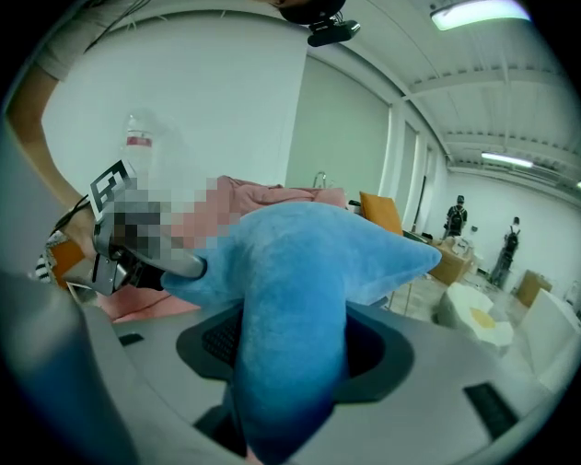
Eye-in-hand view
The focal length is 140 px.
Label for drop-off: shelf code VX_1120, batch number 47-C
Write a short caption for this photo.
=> A gripper holds a soft blue plush object above a grey surface in a bright white room.
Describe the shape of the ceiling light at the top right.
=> Long and narrow
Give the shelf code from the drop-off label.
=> The shelf code is VX_1120.
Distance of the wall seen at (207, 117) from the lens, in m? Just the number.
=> 0.79
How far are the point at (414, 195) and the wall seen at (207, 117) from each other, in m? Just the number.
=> 3.19
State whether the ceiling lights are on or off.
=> On
